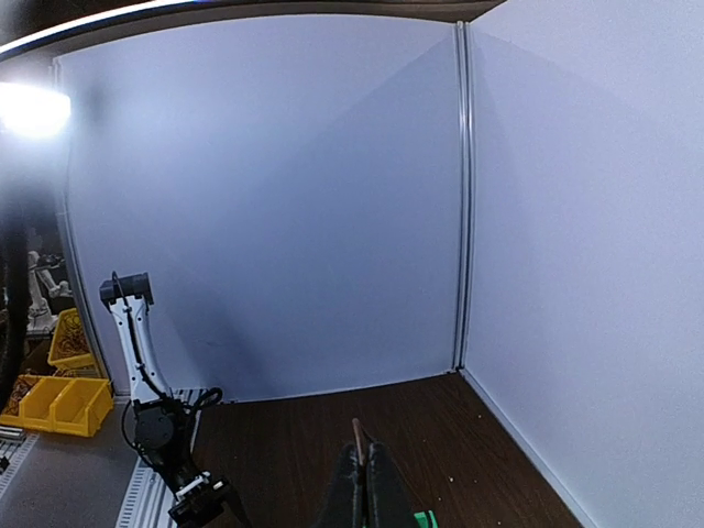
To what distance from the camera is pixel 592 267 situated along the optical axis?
0.53 metres

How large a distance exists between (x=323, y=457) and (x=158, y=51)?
0.97 m

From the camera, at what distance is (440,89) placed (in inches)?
32.79

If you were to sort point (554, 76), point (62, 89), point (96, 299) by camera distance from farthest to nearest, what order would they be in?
point (96, 299) → point (62, 89) → point (554, 76)

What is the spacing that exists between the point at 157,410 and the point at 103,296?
215 mm

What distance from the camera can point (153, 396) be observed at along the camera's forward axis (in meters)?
0.50

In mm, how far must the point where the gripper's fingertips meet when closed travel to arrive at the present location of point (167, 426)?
457

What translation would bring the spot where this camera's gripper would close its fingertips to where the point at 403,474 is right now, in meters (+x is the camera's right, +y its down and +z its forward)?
(0.089, 0.367, 0.561)

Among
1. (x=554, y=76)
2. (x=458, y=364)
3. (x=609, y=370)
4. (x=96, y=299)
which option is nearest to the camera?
(x=609, y=370)

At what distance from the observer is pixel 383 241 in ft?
2.99

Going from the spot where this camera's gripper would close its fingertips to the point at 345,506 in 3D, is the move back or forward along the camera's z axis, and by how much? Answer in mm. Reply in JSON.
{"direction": "back", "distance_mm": 29}

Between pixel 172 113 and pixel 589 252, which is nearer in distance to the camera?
pixel 589 252

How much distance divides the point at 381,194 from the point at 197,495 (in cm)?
72.4

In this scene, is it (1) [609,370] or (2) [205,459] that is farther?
(2) [205,459]

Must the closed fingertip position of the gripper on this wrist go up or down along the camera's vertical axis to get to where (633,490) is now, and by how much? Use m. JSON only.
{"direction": "down", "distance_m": 0.304}

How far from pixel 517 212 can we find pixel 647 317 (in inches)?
14.61

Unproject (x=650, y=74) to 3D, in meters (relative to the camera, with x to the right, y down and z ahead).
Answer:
(0.393, -0.251, 0.348)

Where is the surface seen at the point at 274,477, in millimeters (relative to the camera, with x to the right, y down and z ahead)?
(-165, 433, 649)

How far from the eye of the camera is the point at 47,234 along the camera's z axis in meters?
0.78

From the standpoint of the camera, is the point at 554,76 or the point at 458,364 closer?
the point at 554,76

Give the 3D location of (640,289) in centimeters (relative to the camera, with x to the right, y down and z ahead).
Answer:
(40.4, 4.1, 42.6)

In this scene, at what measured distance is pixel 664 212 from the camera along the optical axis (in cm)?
37.3

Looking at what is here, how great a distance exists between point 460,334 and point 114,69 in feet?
3.72

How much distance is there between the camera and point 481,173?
85.4cm

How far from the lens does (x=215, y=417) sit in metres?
0.83

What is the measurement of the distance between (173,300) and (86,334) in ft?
0.94

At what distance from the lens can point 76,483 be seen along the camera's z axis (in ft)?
1.78
